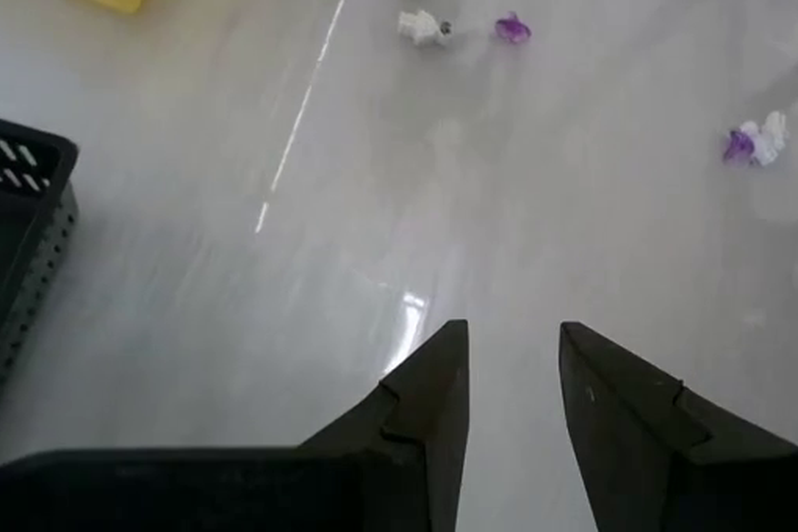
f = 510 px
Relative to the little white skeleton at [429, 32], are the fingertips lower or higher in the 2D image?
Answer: Lower
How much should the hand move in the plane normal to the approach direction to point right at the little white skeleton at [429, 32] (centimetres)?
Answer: 4 cm to the left and 8 cm up
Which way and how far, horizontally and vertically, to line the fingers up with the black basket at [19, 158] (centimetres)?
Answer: 19 cm to the left and 2 cm up
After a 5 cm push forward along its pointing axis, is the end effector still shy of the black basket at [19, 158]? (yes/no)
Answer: Yes
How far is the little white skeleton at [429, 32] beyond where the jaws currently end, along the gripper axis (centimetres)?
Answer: Roughly 23 cm
